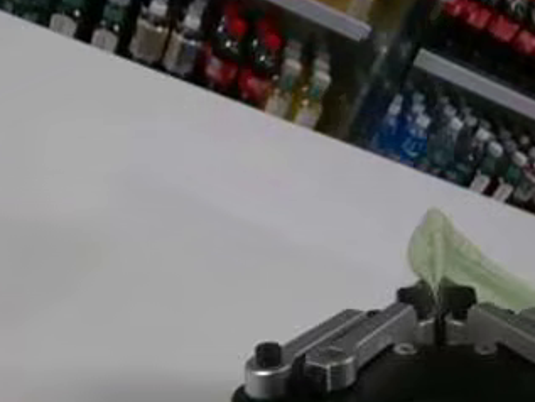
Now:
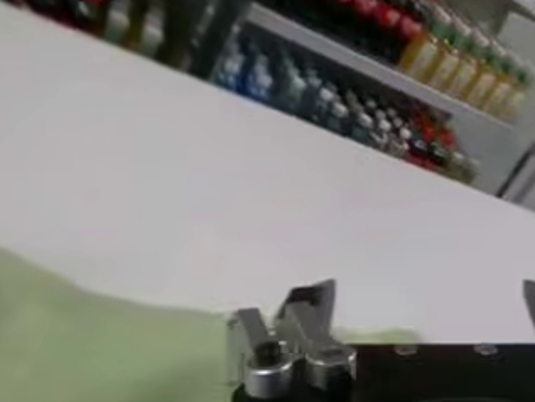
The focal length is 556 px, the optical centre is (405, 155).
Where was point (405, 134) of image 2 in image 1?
out of view
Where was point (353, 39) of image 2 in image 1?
[513, 78]
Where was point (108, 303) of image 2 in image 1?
out of view
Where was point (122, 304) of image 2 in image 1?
out of view
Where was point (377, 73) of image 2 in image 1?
out of view
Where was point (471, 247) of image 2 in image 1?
out of view
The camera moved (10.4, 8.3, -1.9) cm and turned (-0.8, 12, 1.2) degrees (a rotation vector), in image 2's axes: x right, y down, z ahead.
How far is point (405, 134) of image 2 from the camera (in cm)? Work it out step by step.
Match in image 1: out of view, so can't triangulate
Estimated depth ≈ 157.4 cm
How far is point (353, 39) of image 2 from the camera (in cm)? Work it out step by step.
Match in image 1: (513, 78)
Lens distortion: small
Corrected for the turn = (513, 78) rotated by (0.8, -12, -1.2) degrees = (394, 70)
Parallax in x = 394 - 353 = 41 px
Pixels from centre = 394 - 405 = -11 px
Depth = (focal length × move right - pixels from centre × move ahead) / parallax = (556 × 10.4 - (-11) × (-1.9)) / 41 = (5782.4 - 20.9) / 41 = 5761.5 / 41 = 140.5 cm
